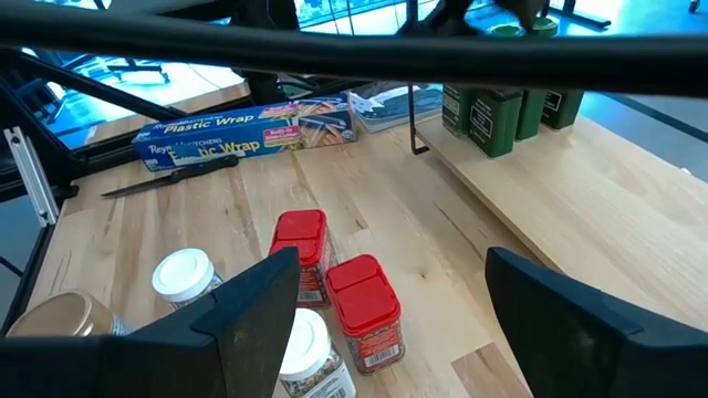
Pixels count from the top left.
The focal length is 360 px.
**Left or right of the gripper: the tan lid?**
Left.

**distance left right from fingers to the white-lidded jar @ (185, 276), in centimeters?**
Left by 14.9 centimetres.

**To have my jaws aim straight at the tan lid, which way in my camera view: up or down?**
Down.

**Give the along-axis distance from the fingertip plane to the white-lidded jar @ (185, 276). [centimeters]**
14.5 centimetres.

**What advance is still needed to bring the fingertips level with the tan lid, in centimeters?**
12.1 centimetres.

